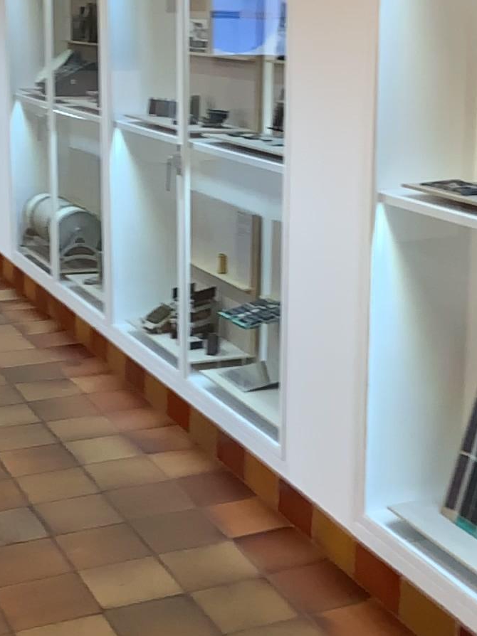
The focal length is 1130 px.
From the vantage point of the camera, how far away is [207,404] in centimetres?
434

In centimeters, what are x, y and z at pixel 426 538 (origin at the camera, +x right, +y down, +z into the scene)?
(52, 61, 322)

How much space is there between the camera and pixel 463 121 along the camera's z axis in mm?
3229

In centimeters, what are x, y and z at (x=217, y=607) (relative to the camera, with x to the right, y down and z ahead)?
(-6, 80, 323)

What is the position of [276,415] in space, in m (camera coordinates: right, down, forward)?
(0.13, 0.33, 3.94)

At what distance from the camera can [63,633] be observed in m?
3.08

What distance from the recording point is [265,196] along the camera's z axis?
4.00 meters

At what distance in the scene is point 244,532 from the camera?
3670 millimetres

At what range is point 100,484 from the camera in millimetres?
4004

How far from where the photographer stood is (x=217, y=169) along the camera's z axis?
4.16 meters

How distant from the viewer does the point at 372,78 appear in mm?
3112

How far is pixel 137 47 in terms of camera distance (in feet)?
15.5
